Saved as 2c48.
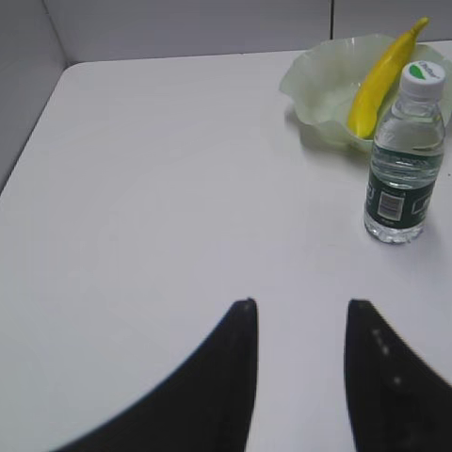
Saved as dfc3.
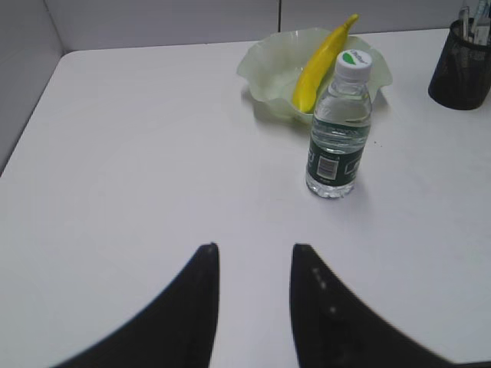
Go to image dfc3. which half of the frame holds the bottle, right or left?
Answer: Right.
